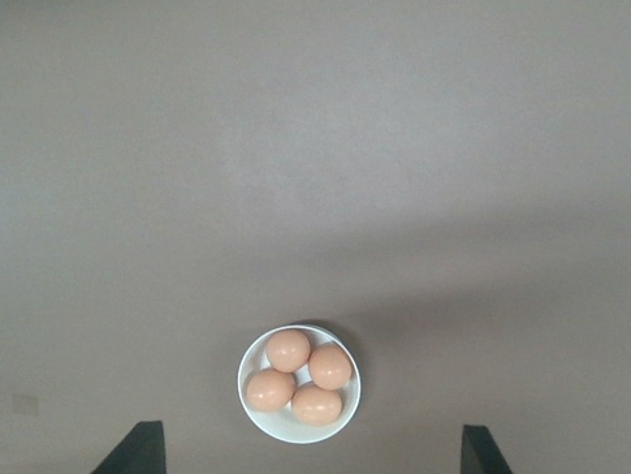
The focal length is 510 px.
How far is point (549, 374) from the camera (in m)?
0.511
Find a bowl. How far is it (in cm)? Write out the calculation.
Pixel: (280, 426)
Opposite edges: (238, 384), (359, 384)
Size in pixels = 359 - 238 = 121 px
True size ≈ 11.8 cm
Distance = focal length · true size / size in pixels = 510 · 11.8 / 121 = 49.7 cm
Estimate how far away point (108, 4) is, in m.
0.487
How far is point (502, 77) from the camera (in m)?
0.472
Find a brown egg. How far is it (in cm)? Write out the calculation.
Pixel: (329, 365)
Opposite edges: (320, 348), (339, 387)
Size in pixels = √((339 - 320)² + (387 - 348)²) = 43 px
True size ≈ 4.0 cm
Distance = focal length · true size / size in pixels = 510 · 4.0 / 43 = 47.4 cm
